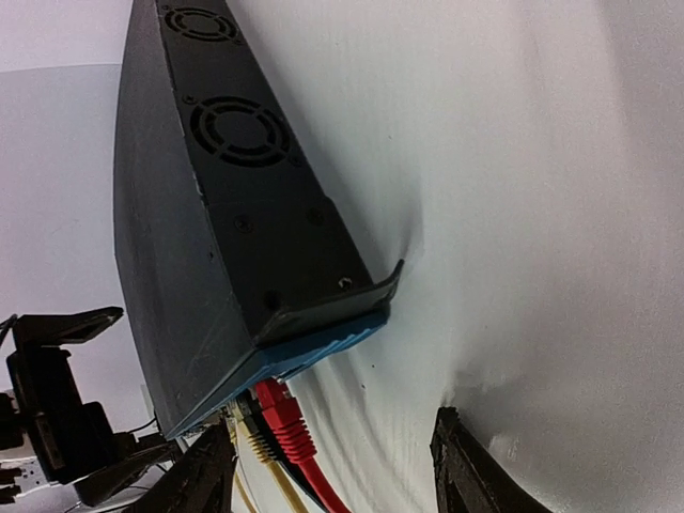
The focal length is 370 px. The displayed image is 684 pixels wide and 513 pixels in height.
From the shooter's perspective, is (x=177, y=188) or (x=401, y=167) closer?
(x=401, y=167)

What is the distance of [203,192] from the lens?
0.099m

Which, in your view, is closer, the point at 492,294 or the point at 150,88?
the point at 492,294

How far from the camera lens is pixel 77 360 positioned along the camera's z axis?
65.9 cm

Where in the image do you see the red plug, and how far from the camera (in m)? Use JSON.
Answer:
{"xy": [283, 417], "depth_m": 0.112}

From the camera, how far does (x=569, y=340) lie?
0.066 m

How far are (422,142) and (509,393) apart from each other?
6.7 cm

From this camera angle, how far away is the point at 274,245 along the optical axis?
10.1 centimetres

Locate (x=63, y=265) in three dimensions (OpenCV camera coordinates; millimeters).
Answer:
(-580, 18, 641)

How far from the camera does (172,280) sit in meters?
0.144

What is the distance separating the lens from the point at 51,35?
1.502 feet

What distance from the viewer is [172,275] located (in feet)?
0.469

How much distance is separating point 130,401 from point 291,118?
864mm

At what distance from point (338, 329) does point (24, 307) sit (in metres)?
0.820

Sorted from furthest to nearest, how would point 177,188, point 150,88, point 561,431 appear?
point 150,88
point 177,188
point 561,431

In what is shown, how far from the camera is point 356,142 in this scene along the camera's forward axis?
109mm

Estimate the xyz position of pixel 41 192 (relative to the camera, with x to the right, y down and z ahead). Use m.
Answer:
(-0.621, -0.136, 0.599)

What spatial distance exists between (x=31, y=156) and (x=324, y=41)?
803 mm
